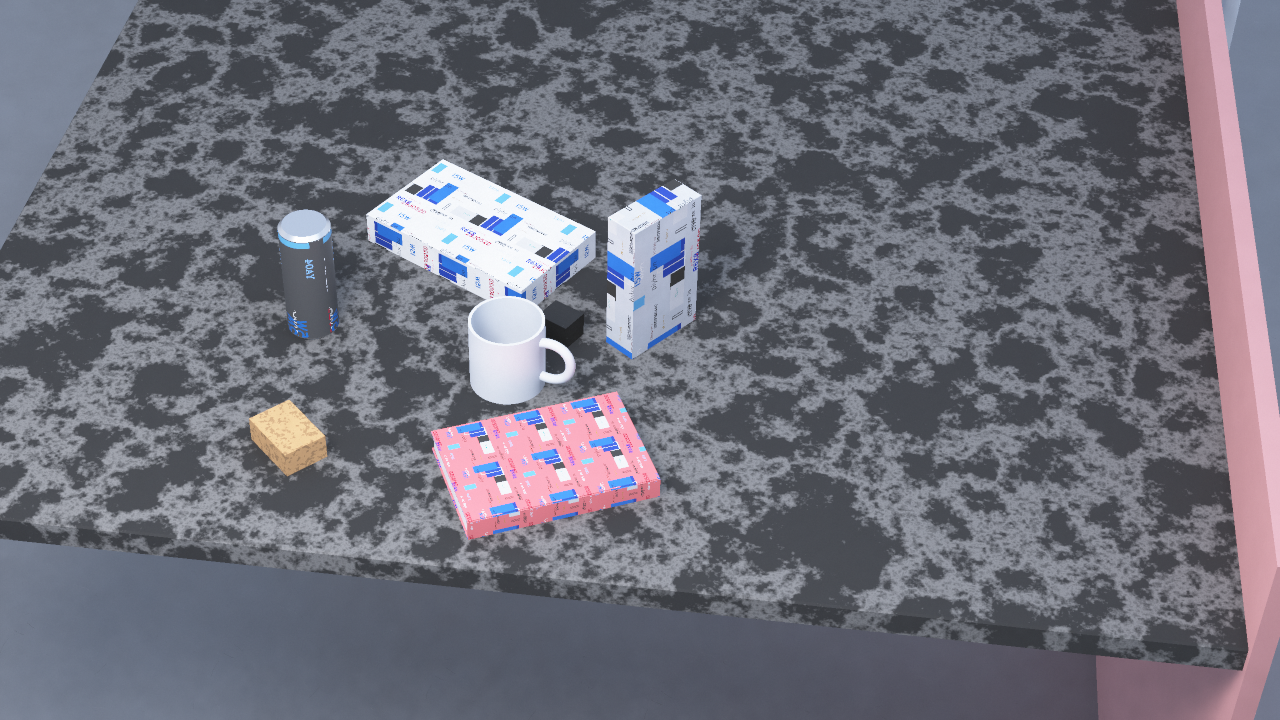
**Would you say the box @ <288, 437> is wider than 0.03 m?**
yes

**Does the can fit in 0.07 m of space side to side?**
yes

**For my lab report, what is the width of the mug? Reply in plain English.**
I'd put it at 0.10 m.

**For the log: distance between the mug @ <511, 351> and the box @ <288, 437>? Reply in plain English.**
Roughly 0.23 m in a straight line.

